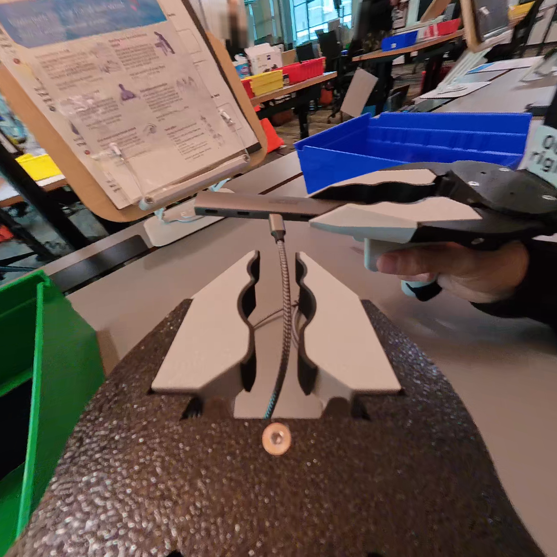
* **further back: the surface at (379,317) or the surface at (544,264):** the surface at (544,264)
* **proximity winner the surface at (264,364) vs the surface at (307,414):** the surface at (307,414)
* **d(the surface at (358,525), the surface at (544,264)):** 23.6 cm
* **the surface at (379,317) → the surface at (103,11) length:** 56.1 cm
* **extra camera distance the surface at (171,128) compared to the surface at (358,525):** 35.0 cm
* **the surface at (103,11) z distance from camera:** 34.1 cm
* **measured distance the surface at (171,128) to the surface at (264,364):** 40.4 cm
